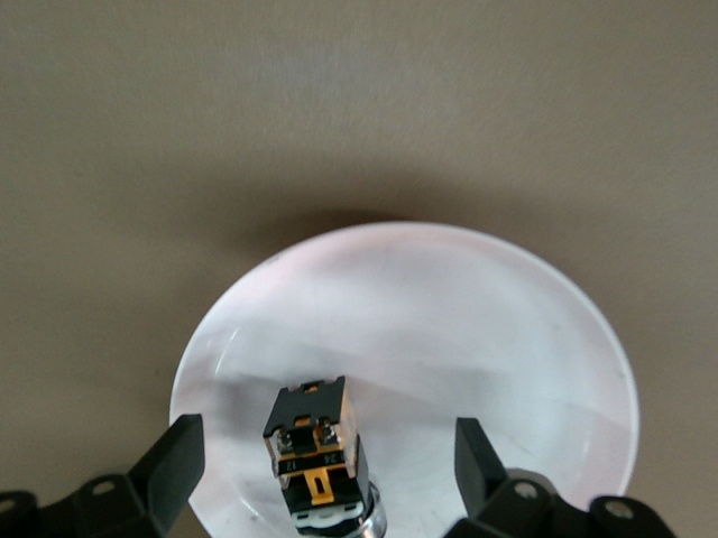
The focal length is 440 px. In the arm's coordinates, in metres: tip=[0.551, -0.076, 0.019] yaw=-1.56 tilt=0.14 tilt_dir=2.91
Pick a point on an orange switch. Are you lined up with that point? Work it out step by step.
Orange switch: at (321, 461)
Where the gripper would land: (333, 428)
Gap right in the image ≈ -0.003 m
Gap up in the image ≈ -0.008 m
Image right, in the arm's axes = (cos(yaw), sin(yaw)) = (cos(-1.56), sin(-1.56)) = (0.011, -1.000)
Image up, in the arm's axes = (-sin(yaw), cos(yaw)) = (1.000, 0.011)
Move = gap right · image right + gap up · image up = -0.003 · (0.011, -1.000) + (-0.008) · (1.000, 0.011) = (-0.008, 0.003) m
New position = tip + move = (0.551, -0.076) + (-0.008, 0.003) = (0.543, -0.073) m
Length of the move = √((-0.008)² + 0.003²) = 0.009 m
Lined up (within 0.02 m)? 0.009 < 0.02, so yes
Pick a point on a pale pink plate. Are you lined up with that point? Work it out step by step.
Pale pink plate: at (449, 325)
Where the gripper would land: (333, 428)
Gap right in the image ≈ 0.046 m
Gap up in the image ≈ 0.033 m
Image right, in the arm's axes = (cos(yaw), sin(yaw)) = (cos(-1.56), sin(-1.56)) = (0.011, -1.000)
Image up, in the arm's axes = (-sin(yaw), cos(yaw)) = (1.000, 0.011)
Move = gap right · image right + gap up · image up = 0.046 · (0.011, -1.000) + 0.033 · (1.000, 0.011) = (0.034, -0.046) m
New position = tip + move = (0.551, -0.076) + (0.034, -0.046) = (0.585, -0.122) m
Length of the move = √(0.034² + (-0.046)²) = 0.057 m
Lined up (within 0.02 m)? 0.057 ≥ 0.02, so no
